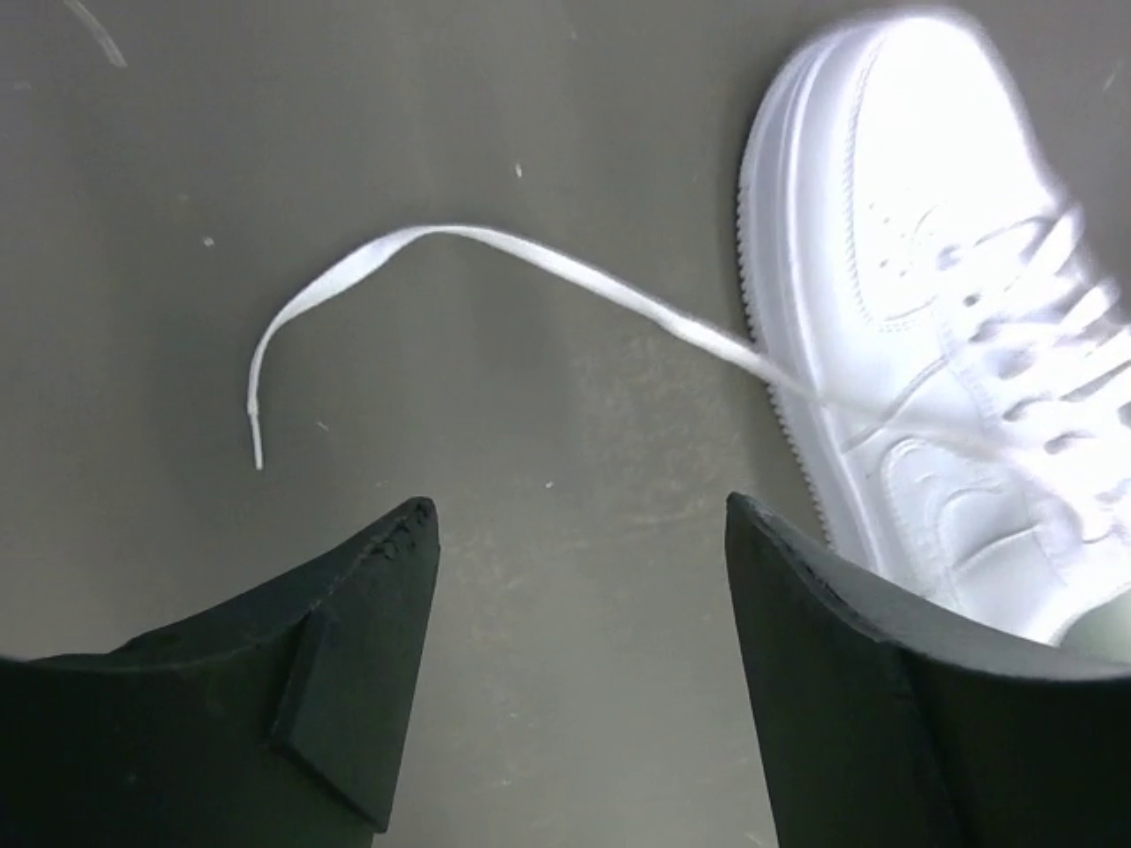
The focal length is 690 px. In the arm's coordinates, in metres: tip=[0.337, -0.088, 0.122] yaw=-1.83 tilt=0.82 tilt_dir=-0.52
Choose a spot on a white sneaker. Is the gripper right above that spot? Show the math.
White sneaker: at (921, 283)
Where the gripper would land: (503, 451)
Offset right in the image ≈ 0.128 m
Offset up in the image ≈ 0.059 m
Image right, in the arm's axes = (cos(yaw), sin(yaw)) = (cos(-1.83), sin(-1.83)) = (-0.256, -0.967)
Image up, in the arm's axes = (-sin(yaw), cos(yaw)) = (0.967, -0.256)
Move = offset right * image right + offset up * image up = 0.128 * (-0.256, -0.967) + 0.059 * (0.967, -0.256) = (0.024, -0.139) m
Target = tip + move = (0.337, -0.088) + (0.024, -0.139) = (0.361, -0.227) m
Length of the move = sqrt(0.024^2 + (-0.139)^2) = 0.141 m
Lined up (within 0.02 m)? 0.141 >= 0.02, so no
